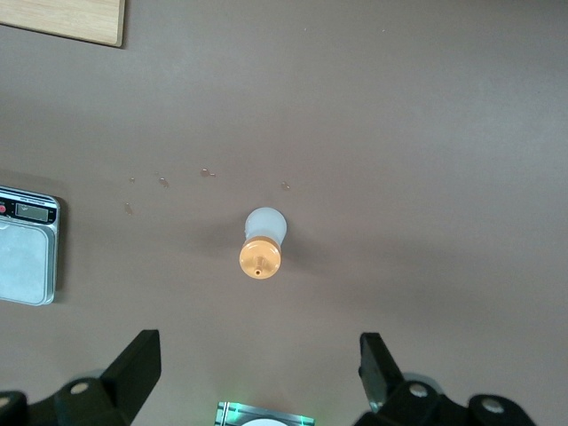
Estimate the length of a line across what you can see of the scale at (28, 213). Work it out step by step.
Real size: about 19.8 cm
Edges: (30, 192), (30, 304)
Size in pixels = 304 - 192 = 112 px
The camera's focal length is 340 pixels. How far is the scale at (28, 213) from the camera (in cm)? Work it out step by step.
Distance = focal length * real size / size in pixels = 340 * 19.8 / 112 = 60.1 cm
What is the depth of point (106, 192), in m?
0.586
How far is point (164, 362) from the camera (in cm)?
66.0
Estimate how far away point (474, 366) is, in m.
0.646
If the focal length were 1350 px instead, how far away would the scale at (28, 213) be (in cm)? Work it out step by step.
Distance = focal length * real size / size in pixels = 1350 * 19.8 / 112 = 238.7 cm
